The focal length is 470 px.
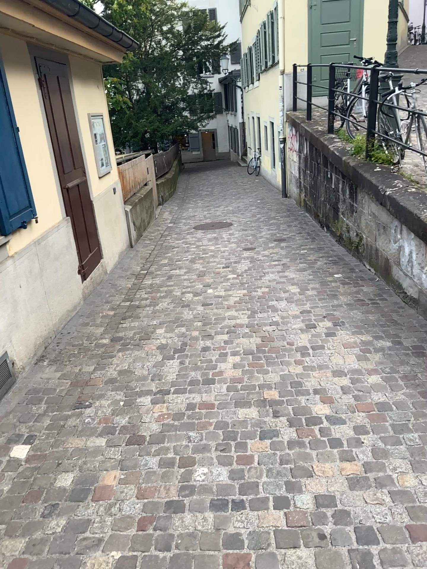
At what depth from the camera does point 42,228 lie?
3963 millimetres

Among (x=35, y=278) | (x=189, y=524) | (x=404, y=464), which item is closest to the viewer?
(x=189, y=524)

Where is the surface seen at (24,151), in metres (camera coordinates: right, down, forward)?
(-1.47, -0.99, 3.70)

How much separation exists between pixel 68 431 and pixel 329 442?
141 centimetres

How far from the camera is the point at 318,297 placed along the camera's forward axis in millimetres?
4336

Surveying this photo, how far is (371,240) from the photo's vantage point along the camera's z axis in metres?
4.65

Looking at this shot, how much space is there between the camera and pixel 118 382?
317 cm

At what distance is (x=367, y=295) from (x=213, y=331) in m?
1.47

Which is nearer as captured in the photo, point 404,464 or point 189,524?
point 189,524

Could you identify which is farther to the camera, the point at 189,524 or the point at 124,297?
the point at 124,297

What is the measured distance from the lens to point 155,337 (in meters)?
3.84

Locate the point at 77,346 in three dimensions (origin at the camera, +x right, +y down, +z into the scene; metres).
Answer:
(-1.08, 0.55, 3.79)

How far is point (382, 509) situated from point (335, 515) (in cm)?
19

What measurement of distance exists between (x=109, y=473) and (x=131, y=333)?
1.78 m

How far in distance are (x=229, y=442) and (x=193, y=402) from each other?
1.51 ft

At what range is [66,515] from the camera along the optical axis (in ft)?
6.66

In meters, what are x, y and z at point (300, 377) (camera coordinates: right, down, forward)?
(0.56, 0.63, 3.02)

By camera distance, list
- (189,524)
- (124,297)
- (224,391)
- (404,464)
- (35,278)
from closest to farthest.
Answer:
1. (189,524)
2. (404,464)
3. (224,391)
4. (35,278)
5. (124,297)

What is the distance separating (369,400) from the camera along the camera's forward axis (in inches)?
106

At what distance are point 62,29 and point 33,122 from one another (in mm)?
904

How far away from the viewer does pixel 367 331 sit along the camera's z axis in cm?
359

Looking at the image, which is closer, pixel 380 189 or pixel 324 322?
pixel 324 322

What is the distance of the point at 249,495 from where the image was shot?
2061 millimetres
